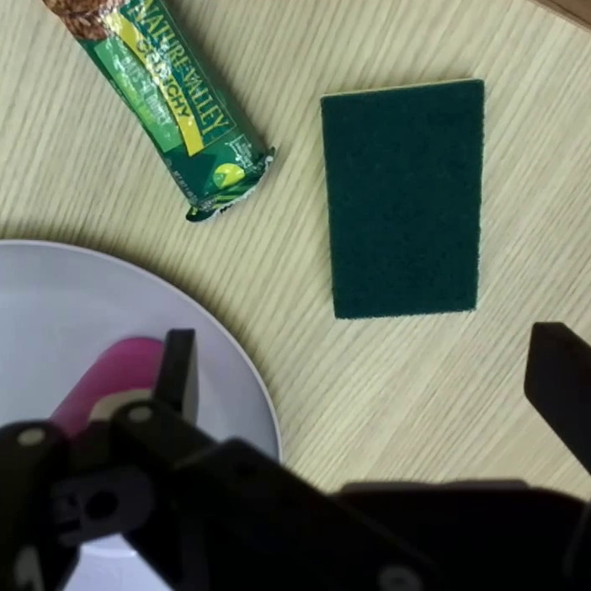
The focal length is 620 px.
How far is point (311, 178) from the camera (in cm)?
30.3
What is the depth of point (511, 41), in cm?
27.4
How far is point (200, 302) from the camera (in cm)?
33.2
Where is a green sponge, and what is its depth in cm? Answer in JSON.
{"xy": [404, 133], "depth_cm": 27.4}
